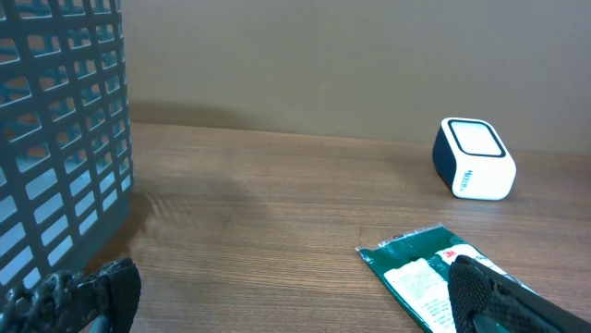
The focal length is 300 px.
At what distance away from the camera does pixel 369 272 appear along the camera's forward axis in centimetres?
31.7

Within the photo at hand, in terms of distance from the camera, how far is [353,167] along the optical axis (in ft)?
1.681

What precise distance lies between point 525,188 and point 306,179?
1.199ft

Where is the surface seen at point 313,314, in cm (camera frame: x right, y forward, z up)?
(1.5, 27.1, -13.3)

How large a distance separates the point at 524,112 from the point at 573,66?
10.5cm

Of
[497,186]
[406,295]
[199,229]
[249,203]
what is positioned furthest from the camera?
[497,186]

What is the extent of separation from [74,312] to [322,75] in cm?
55.8

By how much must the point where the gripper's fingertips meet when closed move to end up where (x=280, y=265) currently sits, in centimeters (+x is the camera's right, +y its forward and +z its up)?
(-1.6, 22.3, -7.0)

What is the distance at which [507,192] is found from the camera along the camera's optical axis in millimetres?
449

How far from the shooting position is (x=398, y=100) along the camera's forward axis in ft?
1.945

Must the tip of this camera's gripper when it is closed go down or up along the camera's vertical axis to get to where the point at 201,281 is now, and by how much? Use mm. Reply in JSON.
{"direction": "down", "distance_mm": 79}

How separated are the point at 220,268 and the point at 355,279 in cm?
14.0

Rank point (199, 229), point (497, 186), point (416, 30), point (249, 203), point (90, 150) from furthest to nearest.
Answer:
point (416, 30), point (497, 186), point (249, 203), point (199, 229), point (90, 150)

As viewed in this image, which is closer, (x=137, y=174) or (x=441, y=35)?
(x=137, y=174)

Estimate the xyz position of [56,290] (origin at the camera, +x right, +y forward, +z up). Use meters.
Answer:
(-0.053, 0.066, -0.028)

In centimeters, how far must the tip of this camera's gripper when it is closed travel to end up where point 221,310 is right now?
20.8

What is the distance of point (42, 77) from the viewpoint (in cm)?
21.0

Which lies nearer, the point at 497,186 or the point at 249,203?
the point at 249,203

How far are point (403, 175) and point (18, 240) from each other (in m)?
0.475

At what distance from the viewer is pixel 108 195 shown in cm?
30.6

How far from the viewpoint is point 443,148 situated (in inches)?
18.97

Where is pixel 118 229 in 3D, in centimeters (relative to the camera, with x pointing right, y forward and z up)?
(-20.6, 34.5, -7.3)

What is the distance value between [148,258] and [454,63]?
58.6cm

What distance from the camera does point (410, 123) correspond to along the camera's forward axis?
2.024ft

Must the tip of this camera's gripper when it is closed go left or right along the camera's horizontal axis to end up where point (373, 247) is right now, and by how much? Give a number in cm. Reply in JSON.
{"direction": "right", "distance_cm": 9.0}

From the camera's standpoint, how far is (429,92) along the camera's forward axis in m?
0.582

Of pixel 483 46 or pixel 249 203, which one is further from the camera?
pixel 483 46
